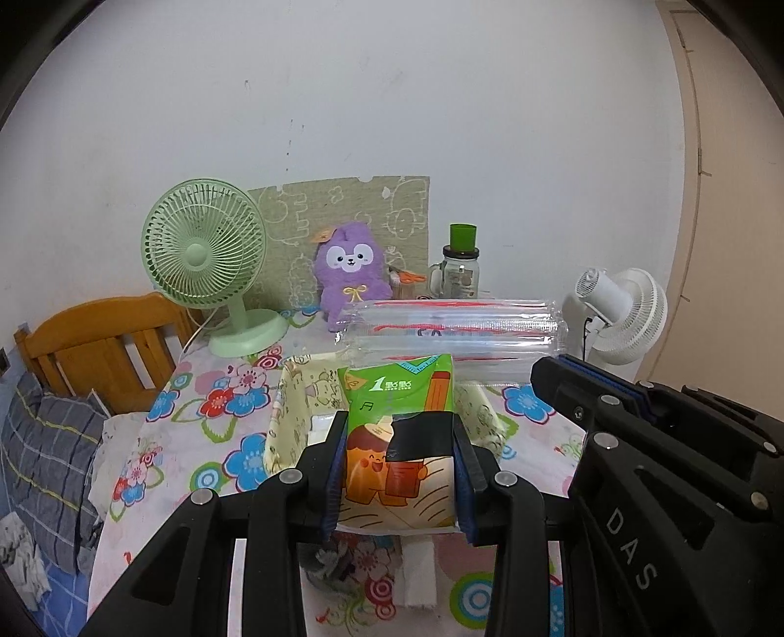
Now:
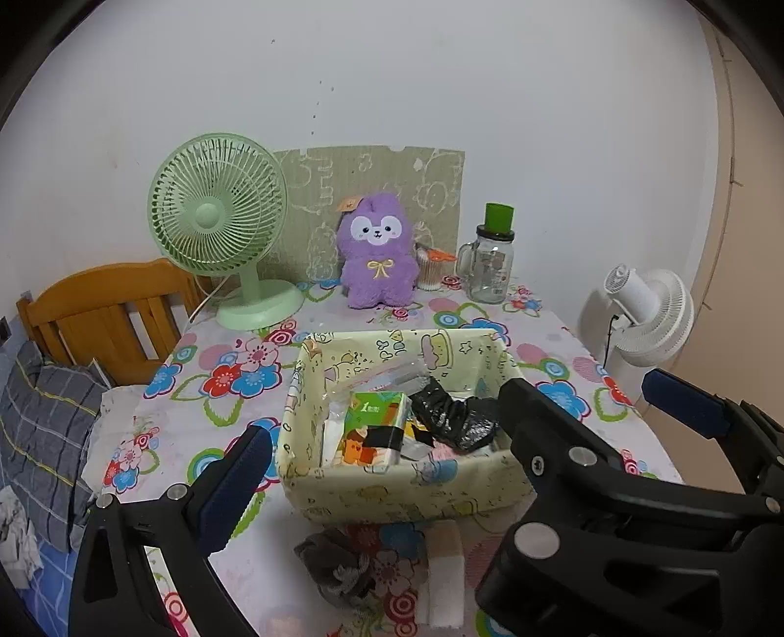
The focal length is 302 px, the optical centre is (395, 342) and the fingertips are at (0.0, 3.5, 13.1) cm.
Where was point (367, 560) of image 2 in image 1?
[345, 546]
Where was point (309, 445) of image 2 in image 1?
[293, 449]
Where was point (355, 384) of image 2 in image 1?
[333, 399]
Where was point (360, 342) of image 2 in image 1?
[334, 361]
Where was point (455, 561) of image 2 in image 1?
[426, 547]
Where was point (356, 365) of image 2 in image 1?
[333, 382]
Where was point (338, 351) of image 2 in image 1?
[316, 370]
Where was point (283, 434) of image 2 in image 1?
[269, 439]
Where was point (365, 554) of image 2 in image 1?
[344, 542]
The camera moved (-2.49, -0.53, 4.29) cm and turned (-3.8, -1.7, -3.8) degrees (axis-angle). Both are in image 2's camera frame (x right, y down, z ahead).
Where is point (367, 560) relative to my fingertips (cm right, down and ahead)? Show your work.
In image 1: (345, 546)
Lens distortion: too large to triangulate
Estimated depth ≈ 17.3 cm
Right of the camera ≈ -2.0 cm
Down from the camera ≈ 15.5 cm
From the fingertips = (right, down, depth) - fingertips = (-2.0, 15.5, 17.3) - (0.0, 3.5, 13.1) = (-2.0, 12.0, 4.2) cm
Would the fingertips close on that exact spot? no
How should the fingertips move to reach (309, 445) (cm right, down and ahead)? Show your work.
In image 1: (293, 449)
Lens distortion: too large to triangulate
Estimated depth ≈ 22.6 cm
Right of the camera ≈ -6.9 cm
Down from the camera ≈ 8.3 cm
From the fingertips = (right, down, depth) - fingertips = (-6.9, 8.3, 22.6) - (0.0, 3.5, 13.1) = (-6.9, 4.8, 9.5) cm
Would the fingertips close on that exact spot? no
